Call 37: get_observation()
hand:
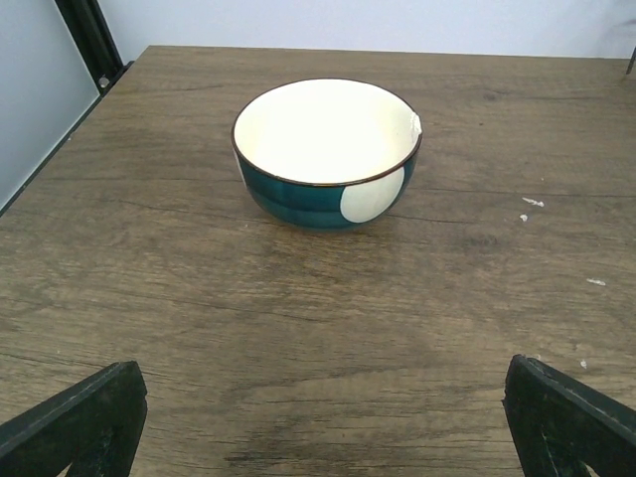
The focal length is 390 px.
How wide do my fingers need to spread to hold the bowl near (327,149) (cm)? 10 cm
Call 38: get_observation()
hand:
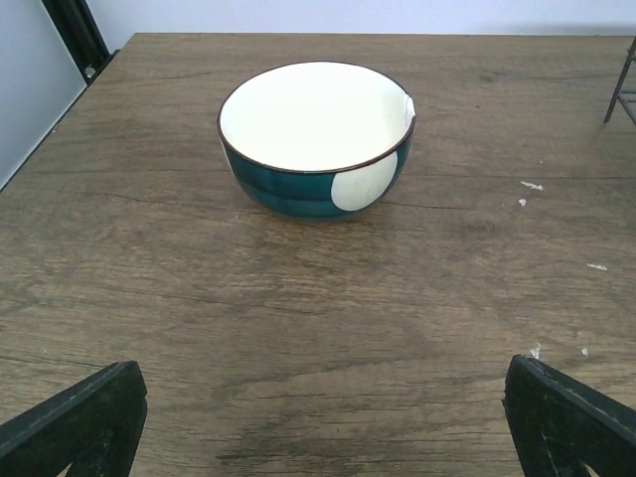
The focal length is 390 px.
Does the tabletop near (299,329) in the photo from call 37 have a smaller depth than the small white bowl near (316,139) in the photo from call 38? yes
